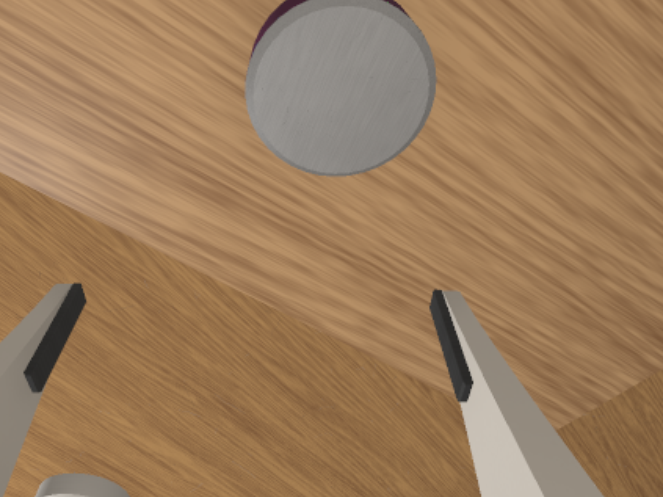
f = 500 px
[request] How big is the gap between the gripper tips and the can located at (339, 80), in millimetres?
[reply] The separation between the fingertips and the can located at (339, 80) measures 118 millimetres.
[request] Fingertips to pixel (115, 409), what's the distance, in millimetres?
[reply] The Euclidean distance from the gripper fingertips to pixel (115, 409) is 342 millimetres.
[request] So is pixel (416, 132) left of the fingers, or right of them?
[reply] With the gripper as reference, pixel (416, 132) sits to the right.
